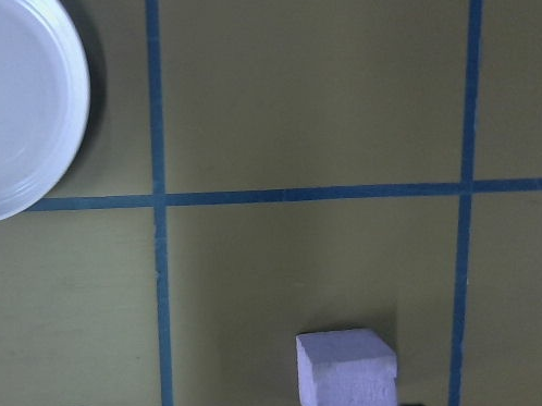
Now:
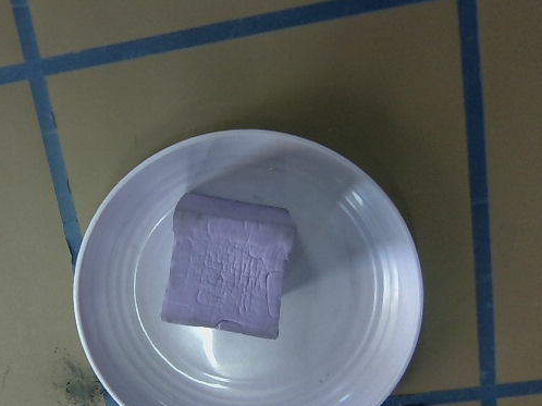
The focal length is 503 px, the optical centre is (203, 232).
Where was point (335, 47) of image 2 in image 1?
out of view
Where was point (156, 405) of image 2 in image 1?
out of view
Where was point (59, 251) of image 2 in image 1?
out of view
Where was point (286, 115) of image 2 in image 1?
out of view
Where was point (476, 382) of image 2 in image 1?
[147, 192]
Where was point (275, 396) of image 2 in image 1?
out of view
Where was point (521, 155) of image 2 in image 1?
[180, 5]
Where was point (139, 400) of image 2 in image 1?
out of view
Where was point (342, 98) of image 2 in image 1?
out of view
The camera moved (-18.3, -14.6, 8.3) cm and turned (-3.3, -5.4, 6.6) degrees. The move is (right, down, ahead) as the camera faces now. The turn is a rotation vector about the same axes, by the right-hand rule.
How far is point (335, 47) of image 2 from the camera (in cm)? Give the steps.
Match in image 1: out of view, so can't triangulate
Estimated depth: about 27.7 cm
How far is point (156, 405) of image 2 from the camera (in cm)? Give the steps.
Match in image 1: out of view, so can't triangulate
Estimated depth: about 31.7 cm
